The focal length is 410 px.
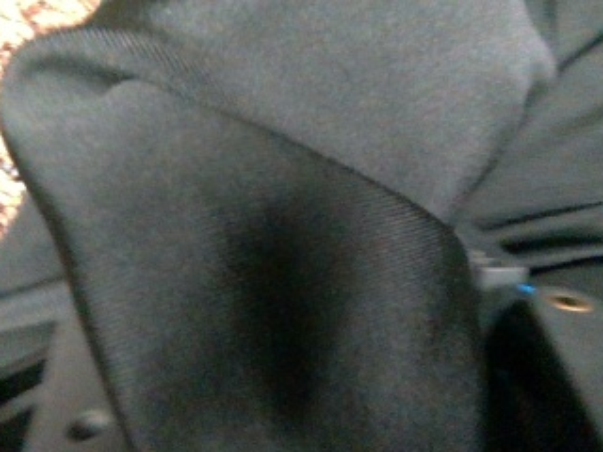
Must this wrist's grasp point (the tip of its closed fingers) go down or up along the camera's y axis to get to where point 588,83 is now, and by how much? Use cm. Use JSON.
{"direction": "up", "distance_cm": 4.6}

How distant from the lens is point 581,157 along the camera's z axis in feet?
0.362

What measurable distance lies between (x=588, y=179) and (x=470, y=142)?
0.125 ft

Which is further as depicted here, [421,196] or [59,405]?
[421,196]

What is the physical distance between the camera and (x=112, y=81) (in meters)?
0.063

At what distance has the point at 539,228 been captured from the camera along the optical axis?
0.110 meters

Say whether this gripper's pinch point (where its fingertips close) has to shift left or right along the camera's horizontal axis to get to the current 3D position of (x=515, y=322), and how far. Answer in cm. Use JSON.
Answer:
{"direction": "right", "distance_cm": 3.5}

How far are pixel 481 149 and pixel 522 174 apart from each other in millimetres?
20

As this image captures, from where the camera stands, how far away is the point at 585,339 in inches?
2.65

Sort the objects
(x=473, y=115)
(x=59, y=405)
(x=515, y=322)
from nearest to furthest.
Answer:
(x=59, y=405), (x=515, y=322), (x=473, y=115)

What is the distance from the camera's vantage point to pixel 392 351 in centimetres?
6.9

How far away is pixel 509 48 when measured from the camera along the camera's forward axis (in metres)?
0.099

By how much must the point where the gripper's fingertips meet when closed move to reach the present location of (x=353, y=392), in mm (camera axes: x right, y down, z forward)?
(4, 20, -45)

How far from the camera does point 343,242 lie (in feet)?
0.229

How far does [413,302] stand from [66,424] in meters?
0.055

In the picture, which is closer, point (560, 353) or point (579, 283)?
point (560, 353)

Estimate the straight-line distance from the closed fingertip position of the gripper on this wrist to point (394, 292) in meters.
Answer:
0.045

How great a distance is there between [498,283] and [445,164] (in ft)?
0.098

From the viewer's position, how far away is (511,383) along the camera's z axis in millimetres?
75

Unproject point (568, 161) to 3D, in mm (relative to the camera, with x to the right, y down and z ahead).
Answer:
(70, -17, 110)

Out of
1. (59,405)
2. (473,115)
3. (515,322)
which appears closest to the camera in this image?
(59,405)

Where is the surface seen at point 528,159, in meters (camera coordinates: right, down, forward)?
(0.061, -0.018, 0.111)

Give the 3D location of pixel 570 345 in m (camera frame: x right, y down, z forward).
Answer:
(0.042, 0.019, 0.066)

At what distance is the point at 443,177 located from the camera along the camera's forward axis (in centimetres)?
9.7

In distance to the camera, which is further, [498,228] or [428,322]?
[498,228]
